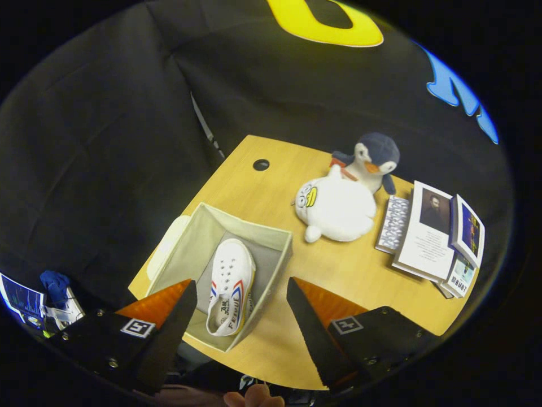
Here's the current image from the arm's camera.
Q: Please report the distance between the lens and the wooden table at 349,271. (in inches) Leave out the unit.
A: 15.0
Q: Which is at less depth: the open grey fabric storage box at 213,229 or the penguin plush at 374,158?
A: penguin plush
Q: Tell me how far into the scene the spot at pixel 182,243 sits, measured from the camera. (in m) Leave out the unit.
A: 0.310
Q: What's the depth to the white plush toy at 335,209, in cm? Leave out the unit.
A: 36.4
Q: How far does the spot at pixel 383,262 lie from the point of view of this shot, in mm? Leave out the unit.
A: 376
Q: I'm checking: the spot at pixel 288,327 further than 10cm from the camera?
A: yes
